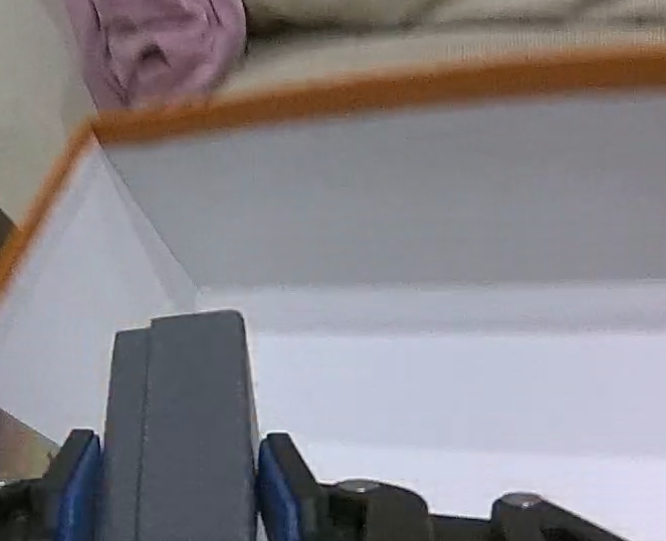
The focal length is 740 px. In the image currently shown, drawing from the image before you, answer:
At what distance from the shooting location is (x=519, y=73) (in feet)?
0.732

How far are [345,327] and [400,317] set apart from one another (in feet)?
0.083

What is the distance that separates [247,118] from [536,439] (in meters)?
0.158

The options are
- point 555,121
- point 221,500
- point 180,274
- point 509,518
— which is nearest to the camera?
point 509,518

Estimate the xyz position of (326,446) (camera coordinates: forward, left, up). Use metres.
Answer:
(0.298, 0.001, -0.070)

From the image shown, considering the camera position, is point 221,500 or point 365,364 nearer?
point 221,500

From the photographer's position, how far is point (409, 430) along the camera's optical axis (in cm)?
29.0

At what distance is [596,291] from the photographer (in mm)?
288

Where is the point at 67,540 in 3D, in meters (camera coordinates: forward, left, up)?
(0.093, 0.035, -0.037)

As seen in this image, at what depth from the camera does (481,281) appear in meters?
0.305

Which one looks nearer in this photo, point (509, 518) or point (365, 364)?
point (509, 518)

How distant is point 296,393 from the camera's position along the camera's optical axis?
0.318 metres

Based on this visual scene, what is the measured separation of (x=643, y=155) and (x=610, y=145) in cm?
1.2

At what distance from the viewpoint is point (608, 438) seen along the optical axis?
0.259 m

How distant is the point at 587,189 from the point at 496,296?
0.240ft

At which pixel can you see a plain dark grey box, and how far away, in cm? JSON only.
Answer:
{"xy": [181, 450], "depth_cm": 12.7}

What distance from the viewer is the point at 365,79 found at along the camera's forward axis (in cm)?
24.4

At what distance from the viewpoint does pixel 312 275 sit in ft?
1.090
